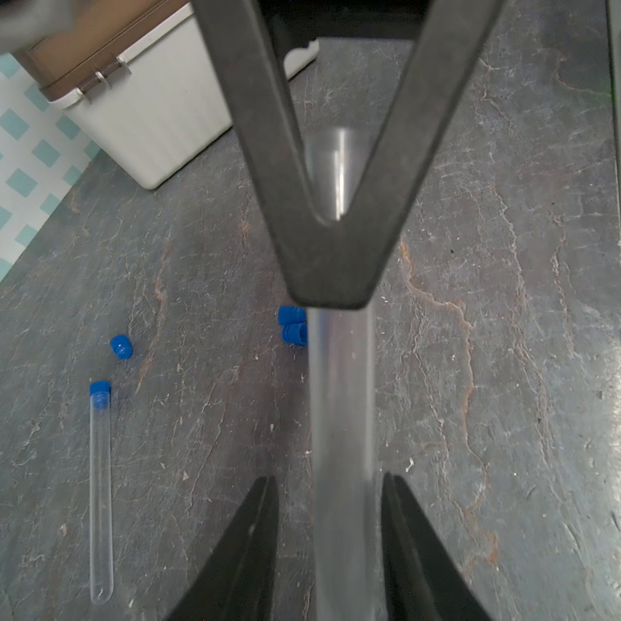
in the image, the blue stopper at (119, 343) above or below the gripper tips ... above
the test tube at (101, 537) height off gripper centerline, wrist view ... 179 millimetres down
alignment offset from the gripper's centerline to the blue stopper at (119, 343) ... 201 millimetres left, 98 millimetres down
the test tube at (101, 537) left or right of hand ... left
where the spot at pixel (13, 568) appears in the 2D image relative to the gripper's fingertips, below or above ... below
